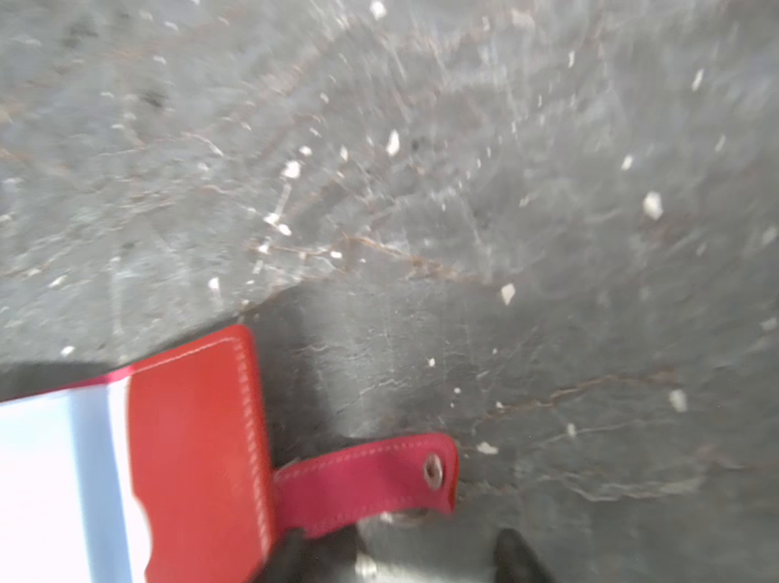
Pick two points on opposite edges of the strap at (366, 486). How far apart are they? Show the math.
Real span ≈ 2.2 cm
Edges: (359, 445), (372, 515)
Span in the image = sqrt((372 - 359)^2 + (515 - 445)^2) = 71 px
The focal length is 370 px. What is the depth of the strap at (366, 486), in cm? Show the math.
Depth = focal length * real span / span in the image = 370 * 2.2 / 71 = 11.5 cm
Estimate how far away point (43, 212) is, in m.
0.148
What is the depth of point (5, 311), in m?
0.149
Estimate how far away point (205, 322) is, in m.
0.137
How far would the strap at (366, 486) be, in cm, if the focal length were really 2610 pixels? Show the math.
Depth = focal length * real span / span in the image = 2610 * 2.2 / 71 = 80.9 cm
